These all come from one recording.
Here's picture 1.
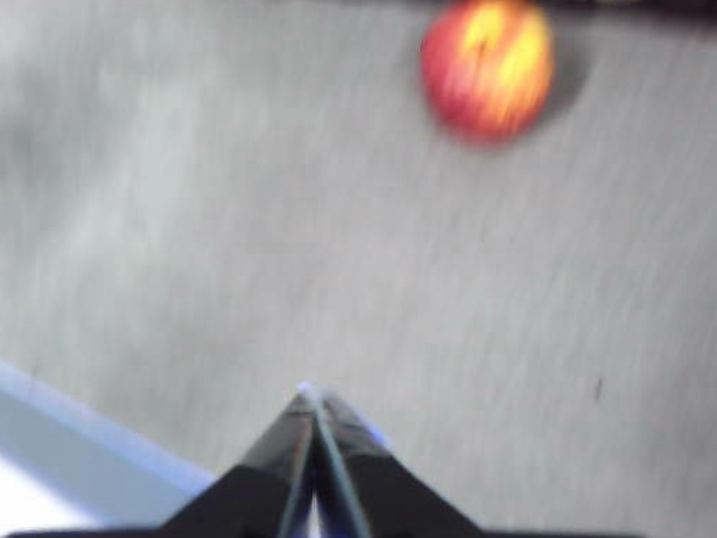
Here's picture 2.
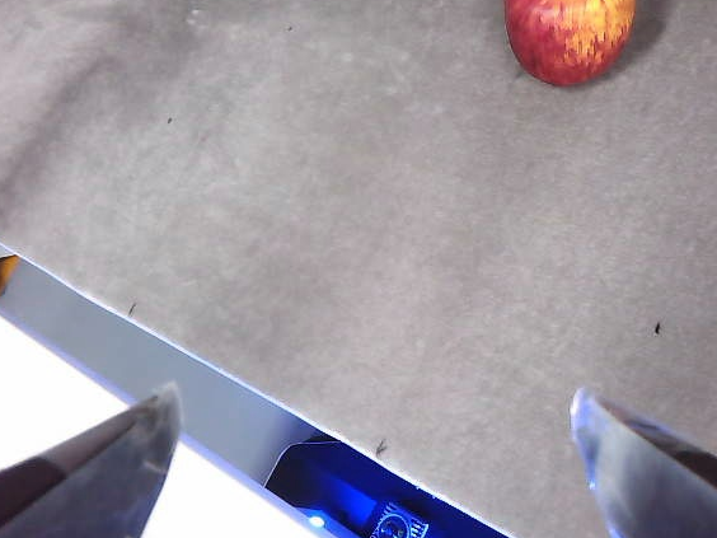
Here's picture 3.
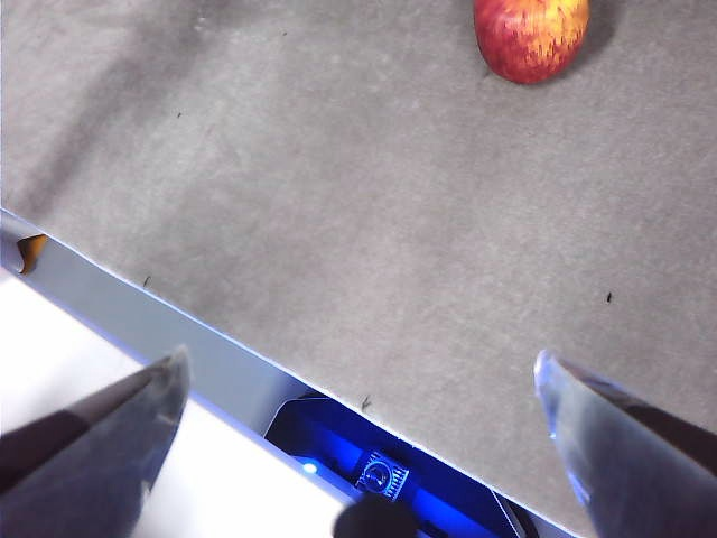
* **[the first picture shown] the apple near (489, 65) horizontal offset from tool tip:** right: 9.0 centimeters
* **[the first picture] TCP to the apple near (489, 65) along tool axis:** 23.2 centimeters
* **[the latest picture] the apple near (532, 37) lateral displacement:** right: 10.1 centimeters
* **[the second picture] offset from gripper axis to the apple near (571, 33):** right: 10.2 centimeters and up: 9.1 centimeters
